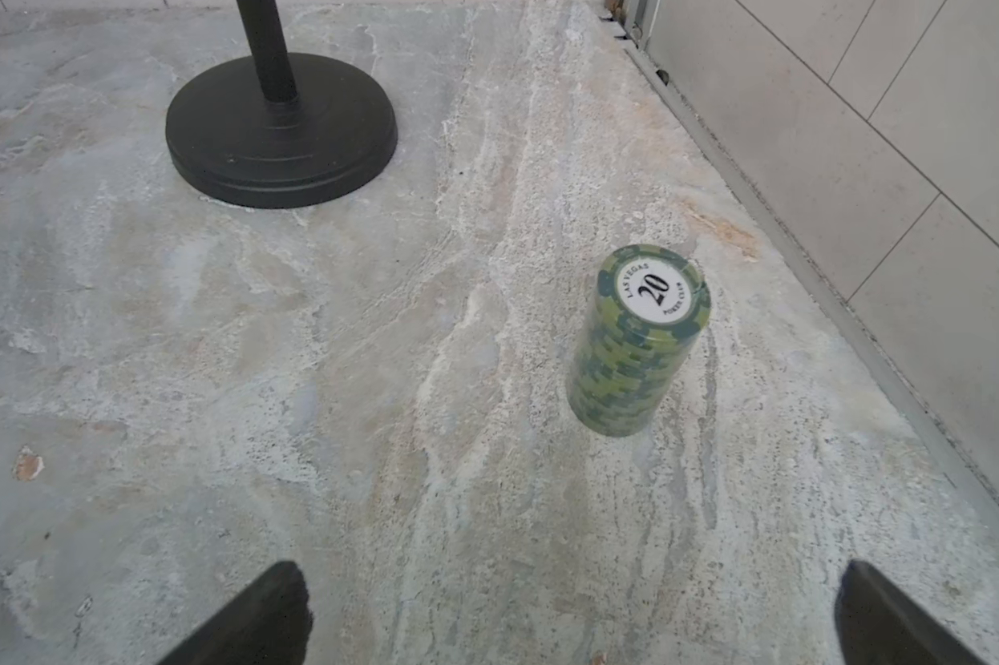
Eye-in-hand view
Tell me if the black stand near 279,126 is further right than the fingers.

no

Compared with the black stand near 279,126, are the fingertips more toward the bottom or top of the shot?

bottom

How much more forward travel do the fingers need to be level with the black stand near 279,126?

21.6 cm

